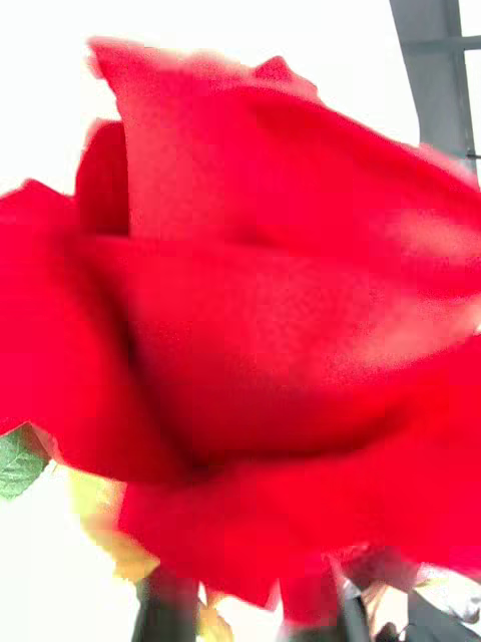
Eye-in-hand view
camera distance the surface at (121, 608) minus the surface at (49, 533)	6.9 centimetres
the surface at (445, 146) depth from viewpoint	214.8 centimetres
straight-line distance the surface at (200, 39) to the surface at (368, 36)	15.0 centimetres
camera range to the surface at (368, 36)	26.8 centimetres
